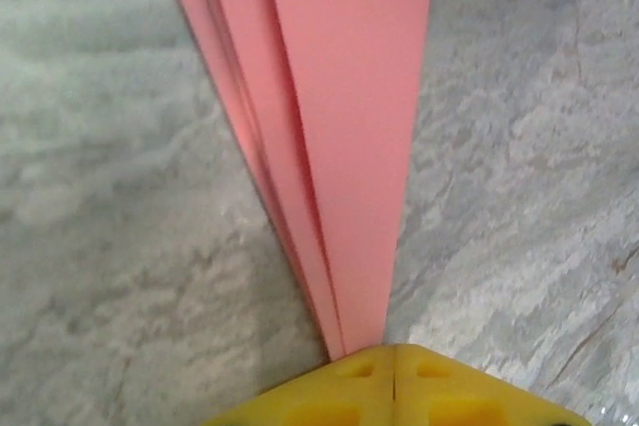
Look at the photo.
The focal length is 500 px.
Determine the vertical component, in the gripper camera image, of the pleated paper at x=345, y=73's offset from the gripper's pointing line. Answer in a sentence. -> The TCP, moving up or down in the tool frame to center on the pleated paper at x=345, y=73, needs to go 5.5 cm up.
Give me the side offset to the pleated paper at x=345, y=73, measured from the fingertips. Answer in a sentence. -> The lateral shift required before the jaws line up with the pleated paper at x=345, y=73 is 0.7 cm to the left.
